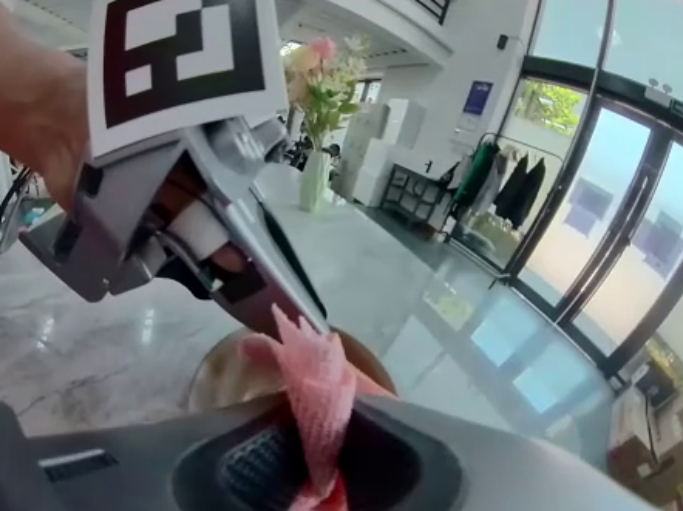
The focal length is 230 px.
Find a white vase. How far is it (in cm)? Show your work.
Pixel: (317, 167)
Endpoints: (309, 210), (319, 150)
Apparent size = sqrt((319 - 309)^2 + (210 - 150)^2) = 61 px
Actual size: about 11.9 cm
Distance = focal length * actual size / apparent size = 230 * 11.9 / 61 = 44.9 cm
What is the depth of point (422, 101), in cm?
280.8
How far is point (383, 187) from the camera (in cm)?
350.6
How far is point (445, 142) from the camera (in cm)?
261.4
